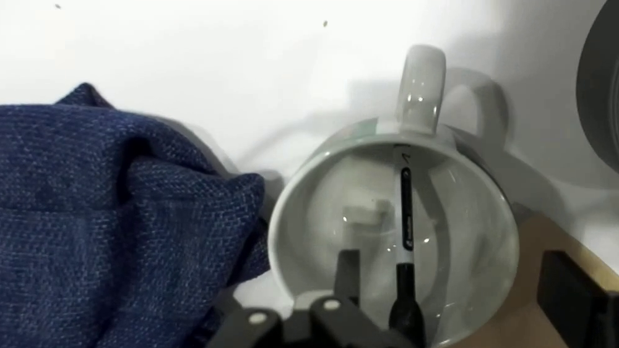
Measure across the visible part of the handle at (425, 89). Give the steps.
True span ≈ 2.0 cm
Edges: (400, 85), (443, 92)
Apparent span = sqrt((443 - 400)^2 + (92 - 85)^2) = 44 px
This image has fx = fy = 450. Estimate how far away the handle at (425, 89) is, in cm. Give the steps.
Distance = focal length * true span / apparent span = 450 * 2.0 / 44 = 20.5 cm
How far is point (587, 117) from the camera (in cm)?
25.5
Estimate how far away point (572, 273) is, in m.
0.142
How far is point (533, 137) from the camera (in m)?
0.275
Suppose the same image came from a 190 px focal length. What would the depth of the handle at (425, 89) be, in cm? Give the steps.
Distance = focal length * true span / apparent span = 190 * 2.0 / 44 = 8.6 cm
